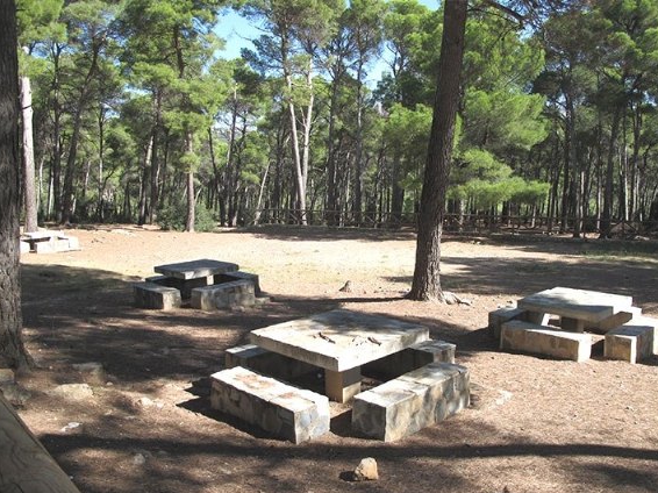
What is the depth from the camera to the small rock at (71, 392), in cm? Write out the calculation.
Opposite edges: (50, 391), (93, 391)
Real span across the view ≈ 31.2 cm
Apparent span = 93 − 50 = 43 px
Focal length ≈ 580 px
Depth = focal length × real span / apparent span = 580 × 31.2 / 43 = 420.8 cm
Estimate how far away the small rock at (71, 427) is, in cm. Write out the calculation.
Opposite edges: (61, 428), (83, 426)
Real span across the view ≈ 14.0 cm
Apparent span = √((83 − 61)² + (428 − 426)²) = 22 px
Depth = focal length × real span / apparent span = 580 × 14.0 / 22 = 369.1 cm
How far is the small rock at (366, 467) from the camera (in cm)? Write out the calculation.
Opposite edges: (353, 471), (378, 471)
Real span across the view ≈ 14.6 cm
Apparent span = 378 − 353 = 25 px
Depth = focal length × real span / apparent span = 580 × 14.6 / 25 = 338.7 cm
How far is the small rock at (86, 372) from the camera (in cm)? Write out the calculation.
Opposite edges: (72, 368), (105, 373)
Real span across the view ≈ 27.2 cm
Apparent span = √((105 − 72)² + (373 − 368)²) = 33 px
Depth = focal length × real span / apparent span = 580 × 27.2 / 33 = 478.1 cm
